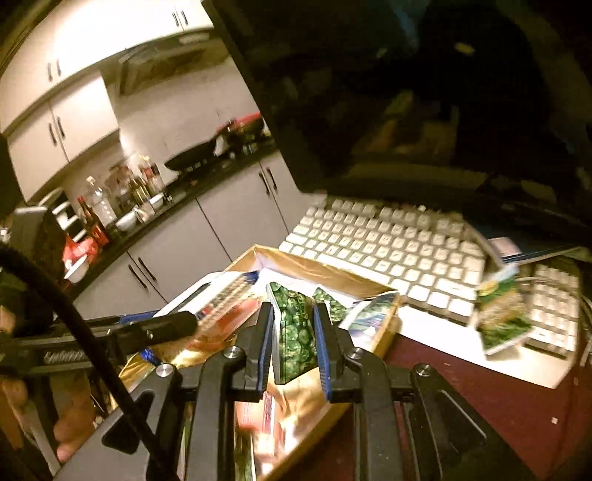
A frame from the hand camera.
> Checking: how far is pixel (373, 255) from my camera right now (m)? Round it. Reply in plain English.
Its depth is about 0.26 m.
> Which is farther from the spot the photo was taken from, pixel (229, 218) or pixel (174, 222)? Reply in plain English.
I'd go with pixel (229, 218).
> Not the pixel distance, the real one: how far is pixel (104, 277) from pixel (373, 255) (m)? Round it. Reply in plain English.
Around 0.95 m, point to point.
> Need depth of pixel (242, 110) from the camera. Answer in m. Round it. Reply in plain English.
I'd estimate 1.40 m.
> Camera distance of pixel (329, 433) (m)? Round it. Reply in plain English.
The depth is 0.15 m.
